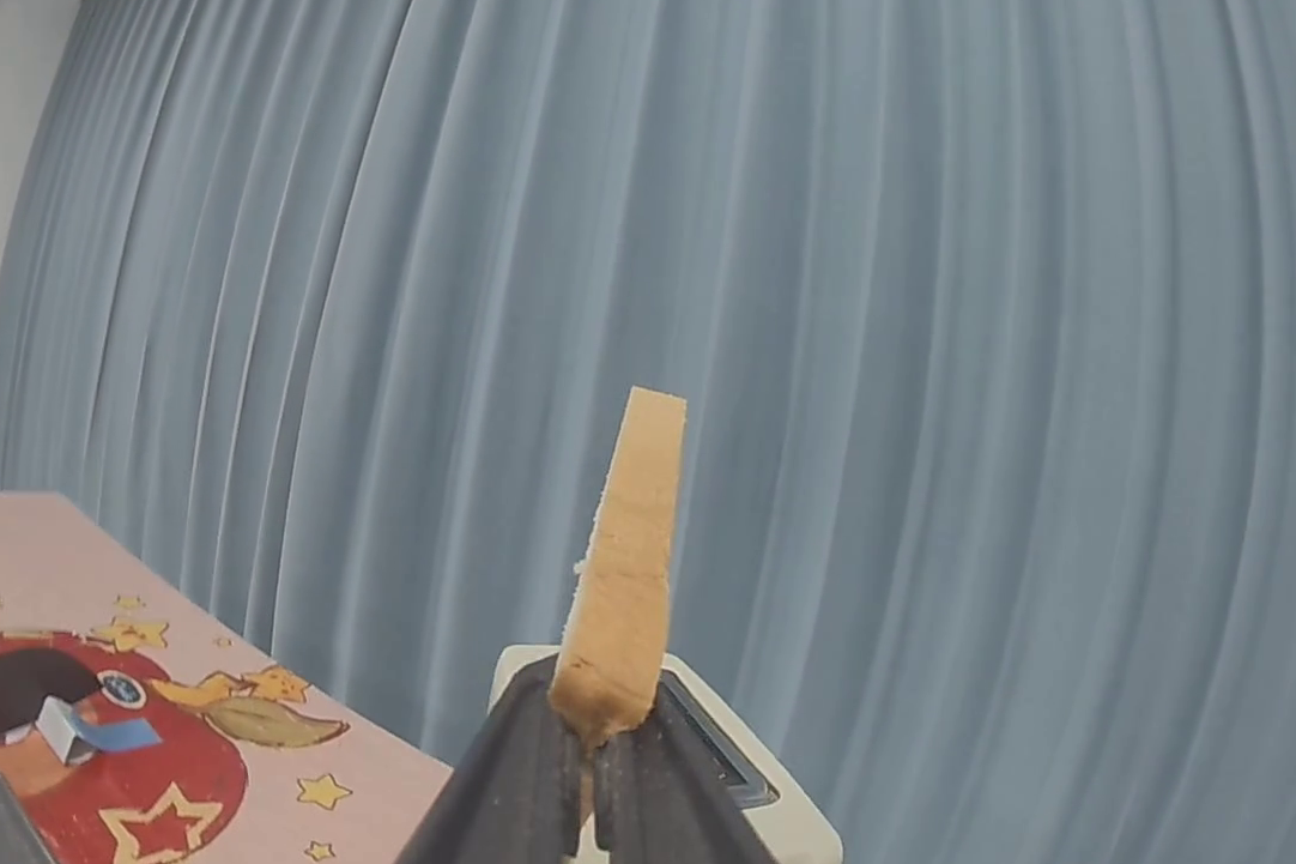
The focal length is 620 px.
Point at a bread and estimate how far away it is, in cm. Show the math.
Location: (625, 560)
Opposite edges: (581, 564), (669, 584)
Apparent size = sqrt((669 - 581)^2 + (584 - 564)^2) = 90 px
True size: about 1.3 cm
Depth = focal length * true size / apparent size = 620 * 1.3 / 90 = 9.0 cm
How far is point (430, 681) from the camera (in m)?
1.030
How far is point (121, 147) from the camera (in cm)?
196.4
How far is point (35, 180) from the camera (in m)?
2.497
